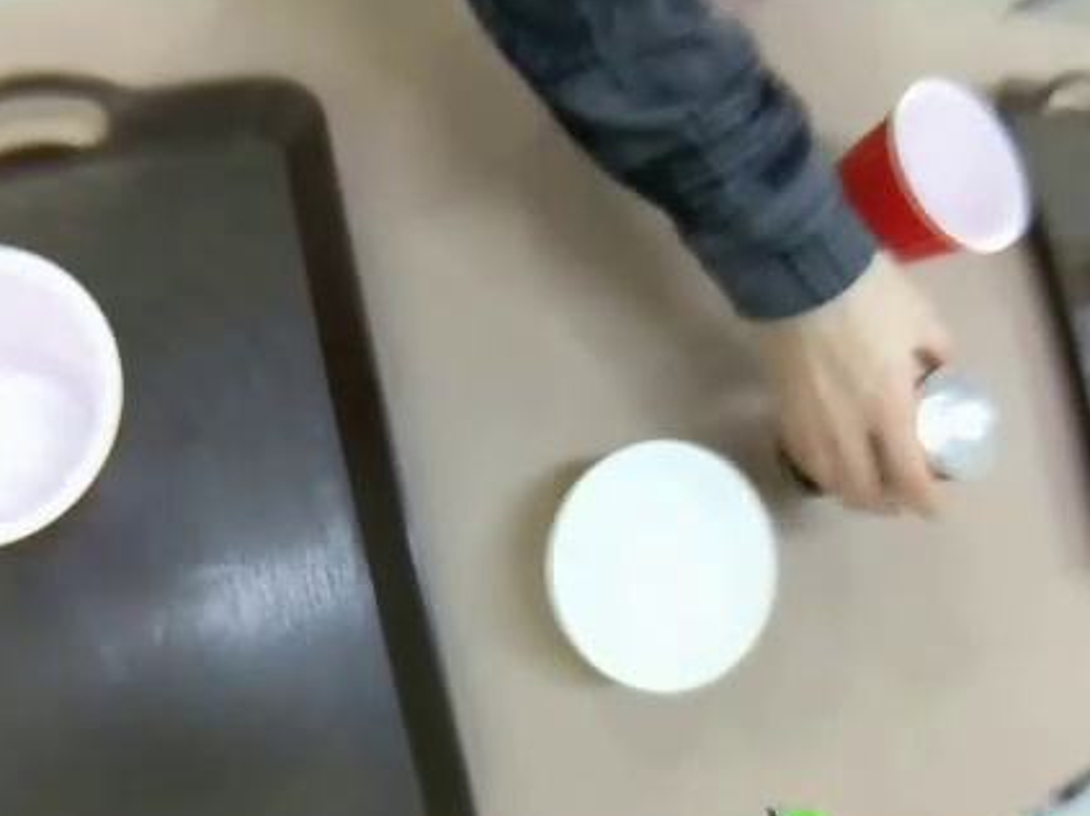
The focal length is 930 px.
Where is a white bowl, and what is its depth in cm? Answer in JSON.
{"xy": [666, 565], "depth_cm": 41.6}
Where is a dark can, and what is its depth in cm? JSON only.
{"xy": [946, 423], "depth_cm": 39.2}
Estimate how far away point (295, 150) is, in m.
0.42
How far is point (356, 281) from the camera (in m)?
0.41
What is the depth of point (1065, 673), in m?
0.56
